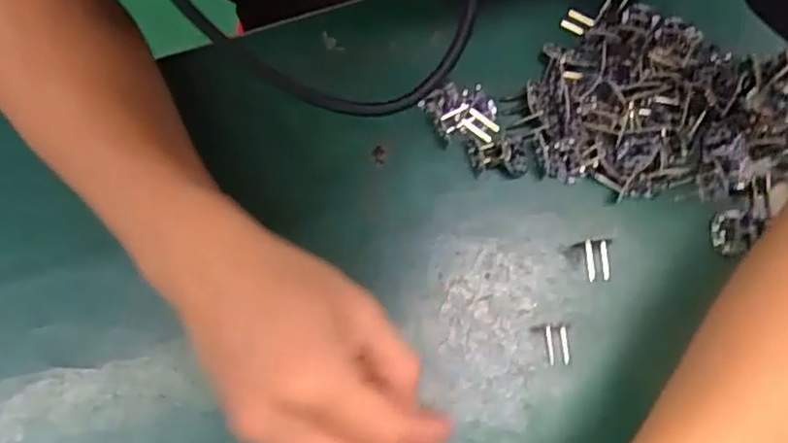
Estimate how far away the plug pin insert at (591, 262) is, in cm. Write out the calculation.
Endpoints: (589, 239), (592, 281)
Physical size ≈ 2.3 cm
Size in the image = √((592 - 589)² + (281 - 239)²) = 42 px
Focal length ≈ 680 px
Distance from the camera = focal length × physical size / size in the image = 680 × 2.3 / 42 = 37.2 cm
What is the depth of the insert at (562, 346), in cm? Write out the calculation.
Endpoints: (549, 324), (553, 365)
Physical size ≈ 2.2 cm
Size in the image = √((553 - 549)² + (365 - 324)²) = 41 px
Distance from the camera = focal length × physical size / size in the image = 680 × 2.2 / 41 = 36.5 cm
